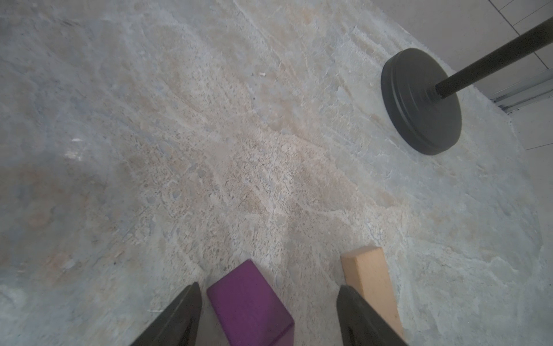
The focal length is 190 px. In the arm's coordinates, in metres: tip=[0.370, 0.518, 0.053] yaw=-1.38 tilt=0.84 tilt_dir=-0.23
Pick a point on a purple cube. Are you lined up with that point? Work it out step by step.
Purple cube: at (256, 320)
Going straight down, the gripper lands at: (260, 285)
Gap right in the image ≈ -0.005 m
Gap up in the image ≈ -0.013 m
Image right, in the arm's axes = (cos(yaw), sin(yaw)) = (cos(-1.38), sin(-1.38)) = (0.190, -0.982)
Image up, in the arm's axes = (-sin(yaw), cos(yaw)) = (0.982, 0.190)
Move = gap right × image right + gap up × image up = -0.005 × (0.190, -0.982) + (-0.013) × (0.982, 0.190) = (-0.014, 0.002) m
Target = tip + move = (0.370, 0.518) + (-0.014, 0.002) = (0.356, 0.520) m
Distance to move = √((-0.014)² + 0.002²) = 0.014 m
Lined up (within 0.02 m)? 0.014 < 0.02, so yes
